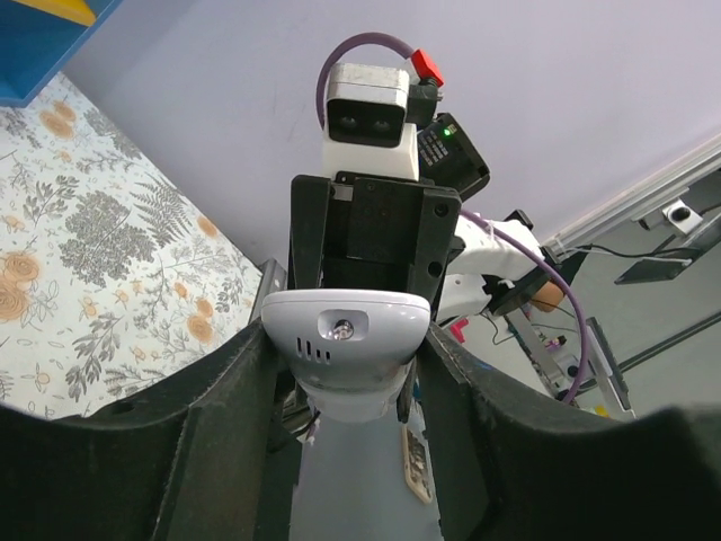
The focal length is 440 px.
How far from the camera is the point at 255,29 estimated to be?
0.636 meters

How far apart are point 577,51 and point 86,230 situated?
0.715 m

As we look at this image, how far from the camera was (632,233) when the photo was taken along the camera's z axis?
0.813 metres

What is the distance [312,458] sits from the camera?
58.5 cm

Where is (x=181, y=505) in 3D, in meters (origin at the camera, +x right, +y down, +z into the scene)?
(-0.025, 0.034, 0.065)

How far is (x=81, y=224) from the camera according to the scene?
1.555 feet

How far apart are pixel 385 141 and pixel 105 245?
0.378m

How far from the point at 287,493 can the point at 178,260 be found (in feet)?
1.054

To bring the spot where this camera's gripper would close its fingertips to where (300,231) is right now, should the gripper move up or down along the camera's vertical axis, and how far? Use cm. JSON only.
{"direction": "up", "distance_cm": 4.2}

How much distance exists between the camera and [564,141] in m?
0.725

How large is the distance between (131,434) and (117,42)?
757mm

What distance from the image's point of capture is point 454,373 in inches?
3.70

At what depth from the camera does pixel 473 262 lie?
0.471 m

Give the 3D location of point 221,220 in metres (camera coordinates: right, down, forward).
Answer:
(-0.229, -0.095, 0.777)

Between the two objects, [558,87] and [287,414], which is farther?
[558,87]

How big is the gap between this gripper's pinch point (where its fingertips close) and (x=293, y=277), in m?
0.121

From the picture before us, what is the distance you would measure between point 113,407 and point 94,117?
0.667 metres

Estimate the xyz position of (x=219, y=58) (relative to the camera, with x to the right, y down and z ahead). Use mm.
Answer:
(-197, -322, 652)

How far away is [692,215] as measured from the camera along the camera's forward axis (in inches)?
28.91

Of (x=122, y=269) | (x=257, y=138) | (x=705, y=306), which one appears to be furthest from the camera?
(x=705, y=306)

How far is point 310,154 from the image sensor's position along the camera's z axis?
2.392 feet

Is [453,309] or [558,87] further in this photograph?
[558,87]

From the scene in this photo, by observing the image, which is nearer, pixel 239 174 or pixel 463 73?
pixel 463 73

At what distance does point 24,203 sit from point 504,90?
65.2 centimetres

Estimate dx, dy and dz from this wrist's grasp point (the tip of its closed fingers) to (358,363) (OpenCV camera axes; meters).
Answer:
(0.003, 0.008, -0.020)

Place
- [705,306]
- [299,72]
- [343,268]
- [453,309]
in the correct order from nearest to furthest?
[343,268] → [453,309] → [299,72] → [705,306]

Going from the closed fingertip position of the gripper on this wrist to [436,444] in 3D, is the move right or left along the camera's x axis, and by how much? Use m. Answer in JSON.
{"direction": "right", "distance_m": 0.022}
